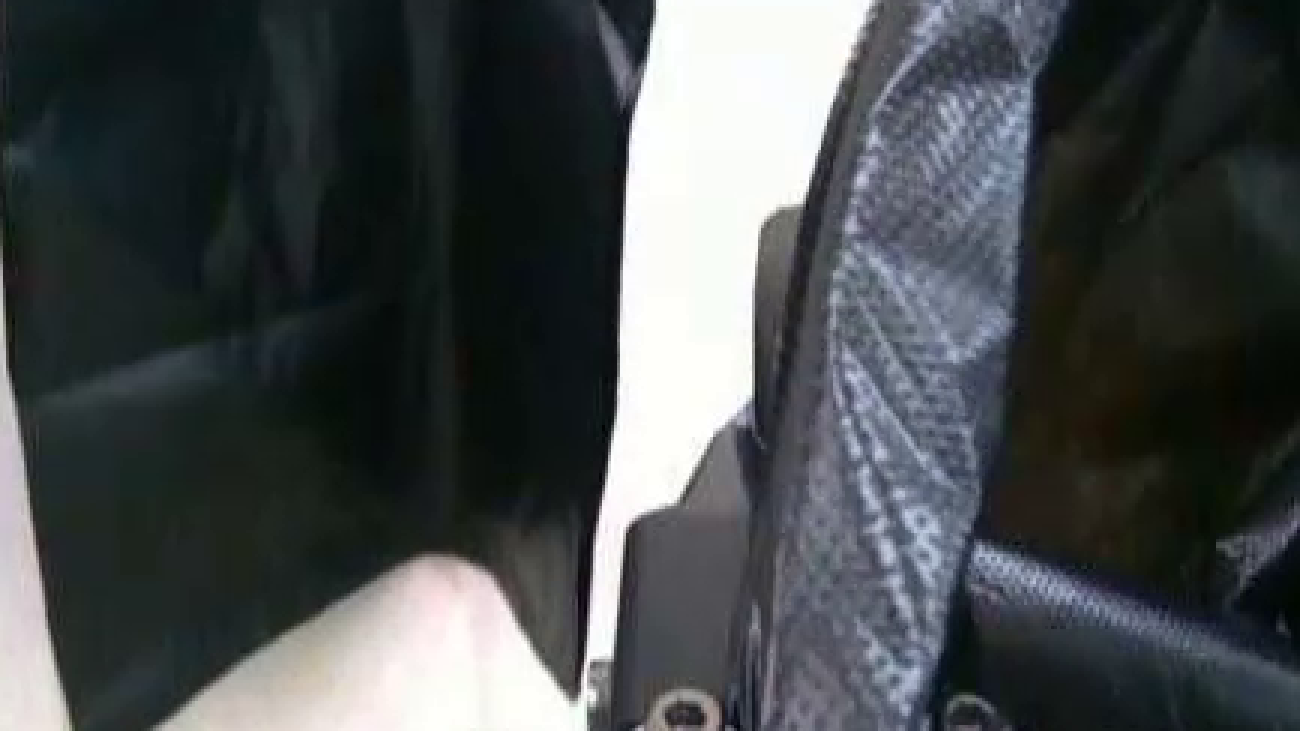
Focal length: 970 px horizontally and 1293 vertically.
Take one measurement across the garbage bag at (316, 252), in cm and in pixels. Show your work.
True span ≈ 20.9 cm
Edges: (4, 268), (617, 237)
Span in pixels = √((617 − 4)² + (268 − 237)²) = 614 px
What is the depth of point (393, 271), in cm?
45.0
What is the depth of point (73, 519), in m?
0.35
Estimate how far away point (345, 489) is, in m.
0.46
